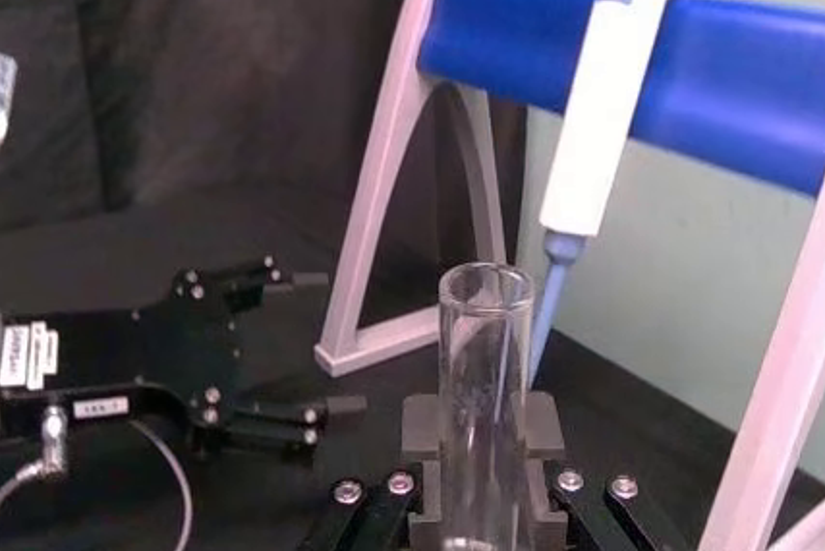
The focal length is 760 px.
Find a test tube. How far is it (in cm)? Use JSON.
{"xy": [483, 296], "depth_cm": 14.6}
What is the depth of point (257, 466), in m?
0.43
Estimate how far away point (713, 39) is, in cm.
32.1
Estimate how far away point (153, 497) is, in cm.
40.1
